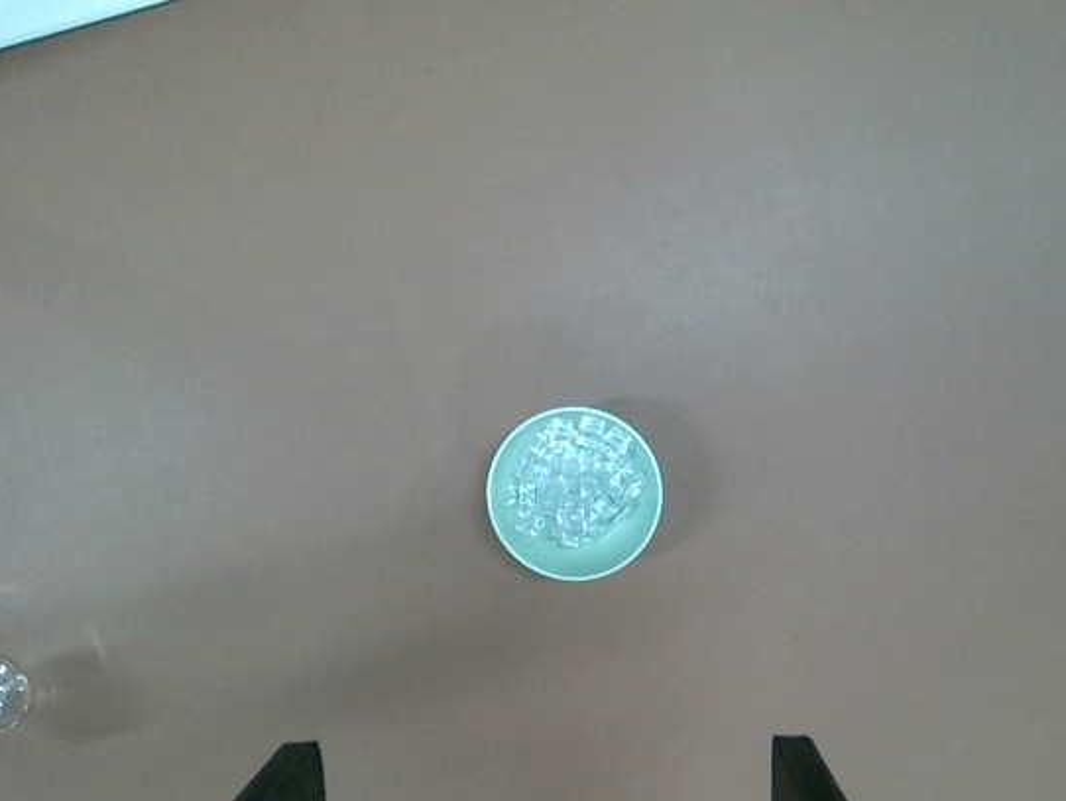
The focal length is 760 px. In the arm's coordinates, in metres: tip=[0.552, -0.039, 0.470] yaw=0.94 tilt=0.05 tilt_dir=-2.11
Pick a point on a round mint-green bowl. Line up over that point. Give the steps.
Round mint-green bowl: pixel (604, 555)
Going straight down, the gripper lands at: (605, 483)
Offset right in the image ≈ -0.001 m
Offset up in the image ≈ -0.056 m
Image right, in the arm's axes = (cos(yaw), sin(yaw)) = (cos(0.94), sin(0.94)) = (0.590, 0.808)
Image up, in the arm's axes = (-sin(yaw), cos(yaw)) = (-0.808, 0.590)
Move = offset right × image right + offset up × image up = -0.001 × (0.590, 0.808) + (-0.056) × (-0.808, 0.590) = (0.045, -0.034) m
New position = tip + move = (0.552, -0.039) + (0.045, -0.034) = (0.597, -0.073) m
Length of the move = √(0.045² + (-0.034)²) = 0.056 m
Lined up already (within 0.02 m)? 0.056 ≥ 0.02, so no
